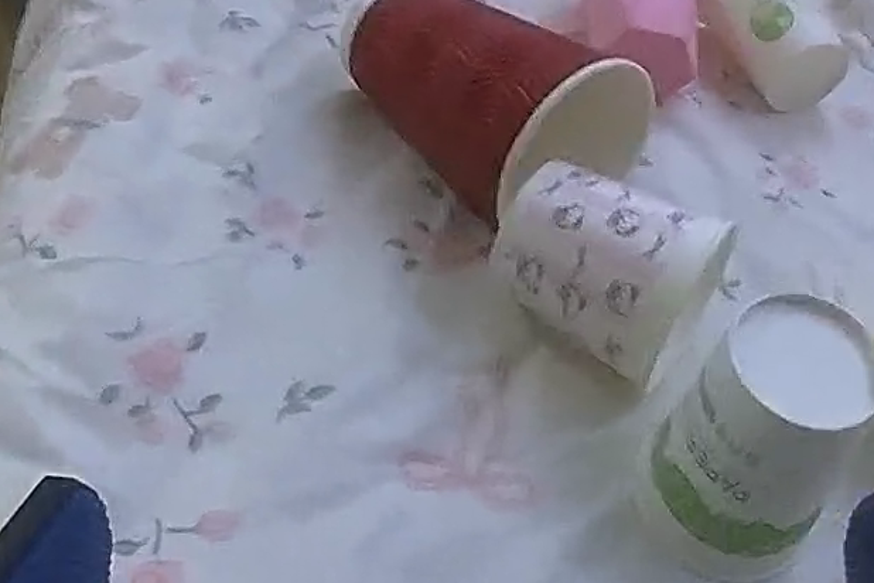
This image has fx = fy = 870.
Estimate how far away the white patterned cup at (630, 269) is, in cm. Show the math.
Real size ~ 7.6 cm
Opposite edges: (516, 195), (698, 313)
Size in pixels = sqrt((698 - 516)**2 + (313 - 195)**2) = 217 px
Distance from the camera = focal length * real size / size in pixels = 870 * 7.6 / 217 = 30.5 cm
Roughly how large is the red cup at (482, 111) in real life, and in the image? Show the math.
Real size ~ 13.7 cm
Opposite edges: (344, 56), (629, 170)
Size in pixels = sqrt((629 - 344)**2 + (170 - 56)**2) = 307 px
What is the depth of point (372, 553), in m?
0.262
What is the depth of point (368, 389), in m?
0.307
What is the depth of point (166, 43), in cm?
40.8
